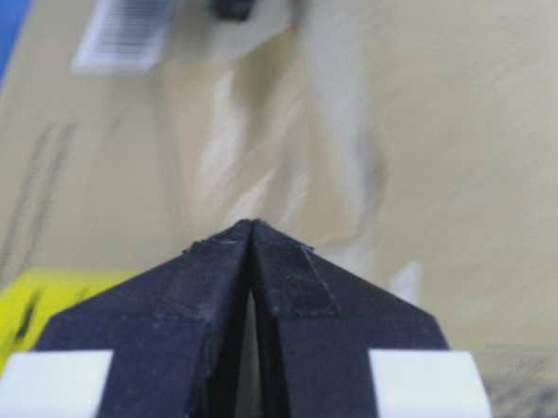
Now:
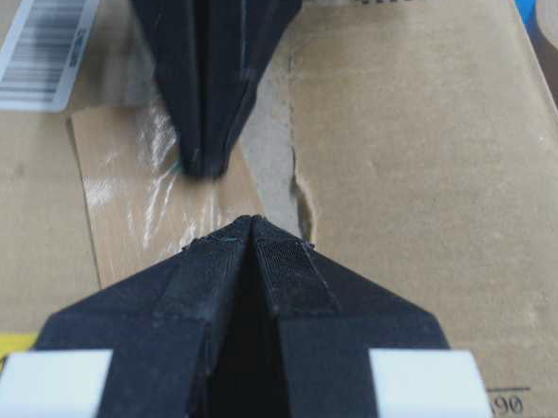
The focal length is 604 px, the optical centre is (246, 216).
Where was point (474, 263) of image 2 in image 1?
[491, 273]
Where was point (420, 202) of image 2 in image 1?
[448, 222]
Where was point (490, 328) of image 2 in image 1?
[502, 325]
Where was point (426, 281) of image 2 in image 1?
[451, 285]
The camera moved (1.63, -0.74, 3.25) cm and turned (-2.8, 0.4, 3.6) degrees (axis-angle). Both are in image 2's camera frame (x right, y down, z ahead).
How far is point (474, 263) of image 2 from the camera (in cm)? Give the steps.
Match in image 1: (491, 273)
Lens distortion: small
Without the rotation = (491, 273) rotated by (2.8, -0.4, -3.6) degrees = (488, 228)
Shift in y = 228 − 263 = -35 px
Pixels from centre = 228 − 216 = 12 px
Depth = (focal length × move down − pixels from centre × move ahead) ÷ shift = (604 × (-0.74) − 12 × 3.25) ÷ (-35) = (-446.96 − 39) ÷ (-35) = -485.96 ÷ (-35) = 13.9 cm
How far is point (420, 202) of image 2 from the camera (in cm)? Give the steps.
Match in image 1: (448, 222)
Lens distortion: small
Without the rotation = (448, 222) rotated by (2.8, -0.4, -3.6) degrees = (443, 180)
Shift in x = 443 − 420 = 23 px
Pixels from centre = 443 − 246 = 197 px
Depth = (focal length × move right − pixels from centre × move ahead) ÷ shift = (604 × 1.63 − 197 × 3.25) ÷ 23 = (984.52 − 640.25) ÷ 23 = 344.27 ÷ 23 = 15.0 cm
